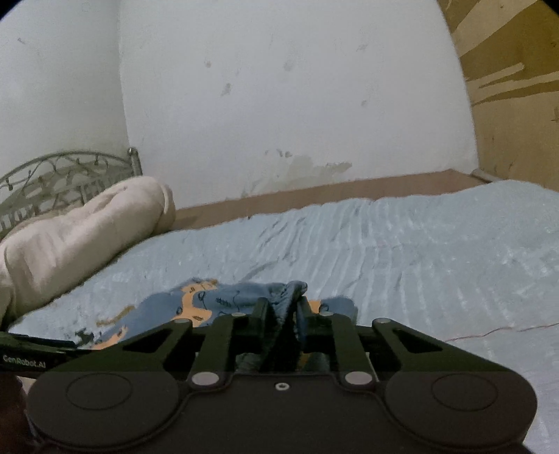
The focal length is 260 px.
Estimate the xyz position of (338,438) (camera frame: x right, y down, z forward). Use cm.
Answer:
(1.0, 3.6, 3.7)

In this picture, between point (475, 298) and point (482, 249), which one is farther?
point (482, 249)

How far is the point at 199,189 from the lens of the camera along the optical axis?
1.689m

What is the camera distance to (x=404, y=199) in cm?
51.8

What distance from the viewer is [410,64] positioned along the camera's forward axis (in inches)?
39.59

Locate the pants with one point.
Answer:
[224,297]

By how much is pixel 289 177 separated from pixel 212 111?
0.647 meters

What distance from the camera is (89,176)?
54.31 inches

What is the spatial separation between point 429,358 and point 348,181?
1345 millimetres

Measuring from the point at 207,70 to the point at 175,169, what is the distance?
0.727 m

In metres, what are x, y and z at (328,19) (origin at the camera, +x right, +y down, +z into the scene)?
(0.255, -1.217, 1.035)

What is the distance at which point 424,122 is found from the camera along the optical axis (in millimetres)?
1103

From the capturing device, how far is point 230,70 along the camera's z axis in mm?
1316

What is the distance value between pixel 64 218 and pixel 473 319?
137.6 centimetres

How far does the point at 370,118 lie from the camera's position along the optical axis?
1.197 m

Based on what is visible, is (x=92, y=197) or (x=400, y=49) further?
(x=92, y=197)

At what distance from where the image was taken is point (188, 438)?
0.116 ft

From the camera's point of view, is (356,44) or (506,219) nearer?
(506,219)
